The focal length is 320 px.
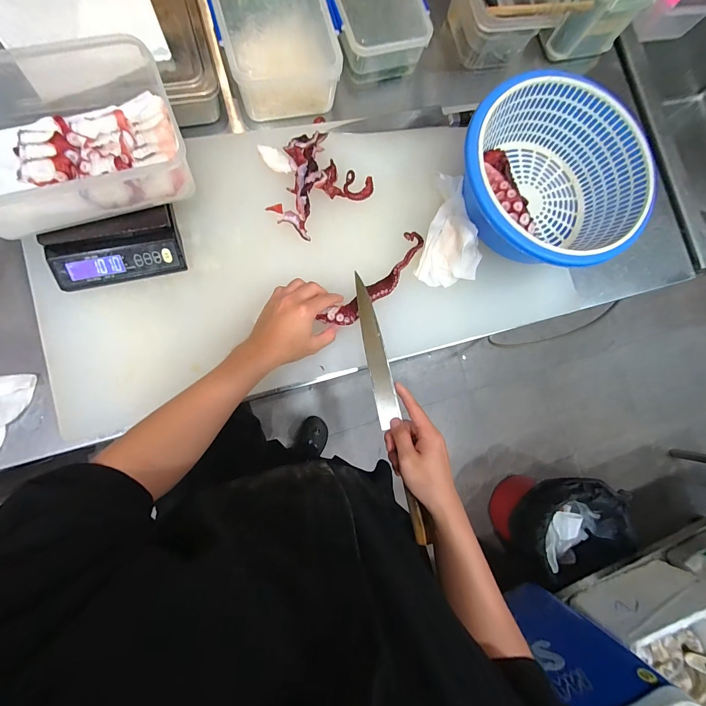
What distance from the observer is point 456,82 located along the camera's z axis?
2.010ft

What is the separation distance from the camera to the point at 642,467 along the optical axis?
5.053ft

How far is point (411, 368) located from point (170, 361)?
41.35 inches

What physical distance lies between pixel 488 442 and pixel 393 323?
1175 millimetres

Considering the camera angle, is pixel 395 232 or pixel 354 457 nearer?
pixel 395 232

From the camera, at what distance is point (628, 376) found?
1587 mm

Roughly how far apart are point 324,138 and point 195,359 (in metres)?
0.392

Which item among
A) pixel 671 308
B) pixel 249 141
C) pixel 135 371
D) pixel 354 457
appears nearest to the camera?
pixel 135 371

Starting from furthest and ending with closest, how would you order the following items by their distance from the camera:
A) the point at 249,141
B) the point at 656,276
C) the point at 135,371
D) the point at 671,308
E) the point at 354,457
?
the point at 671,308, the point at 354,457, the point at 656,276, the point at 249,141, the point at 135,371

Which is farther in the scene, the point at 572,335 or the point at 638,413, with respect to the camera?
the point at 638,413

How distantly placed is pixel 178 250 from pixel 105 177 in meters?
0.104

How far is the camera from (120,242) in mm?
412

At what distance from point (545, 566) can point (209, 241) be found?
1.324 m

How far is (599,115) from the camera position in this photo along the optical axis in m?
0.478

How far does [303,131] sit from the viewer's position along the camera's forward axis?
19.78 inches

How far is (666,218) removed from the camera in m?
0.603

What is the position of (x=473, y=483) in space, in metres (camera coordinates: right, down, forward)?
(0.535, 0.580, 1.421)

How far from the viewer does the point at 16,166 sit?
15.15 inches

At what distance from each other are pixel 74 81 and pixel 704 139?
1.537 m

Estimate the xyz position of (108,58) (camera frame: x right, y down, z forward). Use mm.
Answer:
(-309, -373, 403)

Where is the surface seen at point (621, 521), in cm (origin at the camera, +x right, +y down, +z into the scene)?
(90.0, 56.7, 107.0)

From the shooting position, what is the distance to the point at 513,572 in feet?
3.671
